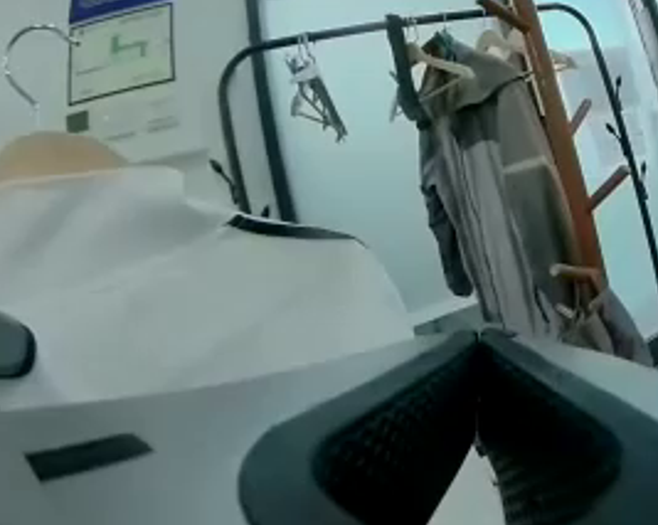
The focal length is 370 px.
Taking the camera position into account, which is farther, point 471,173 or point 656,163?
point 656,163

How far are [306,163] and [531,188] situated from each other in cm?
72.9

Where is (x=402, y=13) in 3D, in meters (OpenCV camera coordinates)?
(0.206, -0.872, 1.121)

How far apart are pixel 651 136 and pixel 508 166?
1133mm

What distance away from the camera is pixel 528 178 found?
67.2cm

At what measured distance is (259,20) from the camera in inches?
41.97

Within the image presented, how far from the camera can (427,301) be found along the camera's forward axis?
4.205 ft

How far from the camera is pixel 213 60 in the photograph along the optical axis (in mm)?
845

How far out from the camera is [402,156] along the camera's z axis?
1185 millimetres

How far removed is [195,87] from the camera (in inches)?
33.64

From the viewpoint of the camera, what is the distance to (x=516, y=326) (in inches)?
34.27

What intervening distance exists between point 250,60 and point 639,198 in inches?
49.40

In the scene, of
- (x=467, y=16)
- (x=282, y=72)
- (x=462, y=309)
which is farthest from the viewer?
(x=462, y=309)

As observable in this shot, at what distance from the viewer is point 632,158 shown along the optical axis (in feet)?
2.582

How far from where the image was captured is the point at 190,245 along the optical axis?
25.3cm

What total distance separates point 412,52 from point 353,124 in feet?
1.370

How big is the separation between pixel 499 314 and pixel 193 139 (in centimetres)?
85.8

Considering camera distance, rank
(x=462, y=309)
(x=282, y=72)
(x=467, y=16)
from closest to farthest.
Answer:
(x=467, y=16)
(x=282, y=72)
(x=462, y=309)

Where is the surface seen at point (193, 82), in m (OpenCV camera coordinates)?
(-0.344, -0.393, 0.854)

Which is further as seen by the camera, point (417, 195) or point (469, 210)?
point (417, 195)

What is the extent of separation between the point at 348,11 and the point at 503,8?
3.043 feet

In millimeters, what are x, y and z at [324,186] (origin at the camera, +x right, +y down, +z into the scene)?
(-21, -236, 1207)
